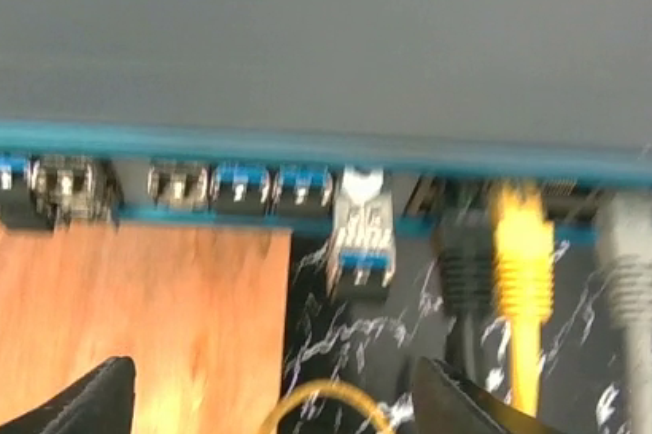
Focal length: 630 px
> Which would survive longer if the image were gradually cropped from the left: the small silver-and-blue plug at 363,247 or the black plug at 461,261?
the black plug
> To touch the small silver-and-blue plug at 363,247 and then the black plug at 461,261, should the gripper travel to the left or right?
right
